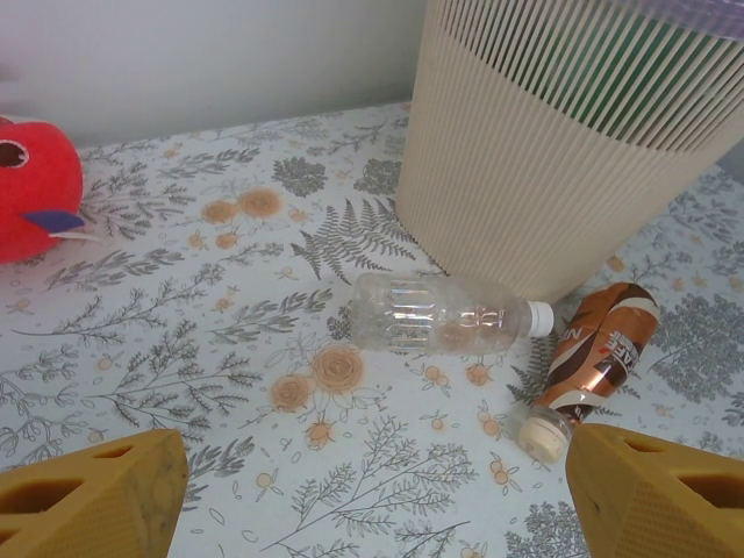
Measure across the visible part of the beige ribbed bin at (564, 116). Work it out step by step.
Real size ≈ 21.3 cm
Edge pixels: (410, 123), (701, 170)
Size in the image = √((701 − 410)² + (170 − 123)²) = 295 px
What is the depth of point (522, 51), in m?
0.266
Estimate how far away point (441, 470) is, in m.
0.330
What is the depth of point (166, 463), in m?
0.087
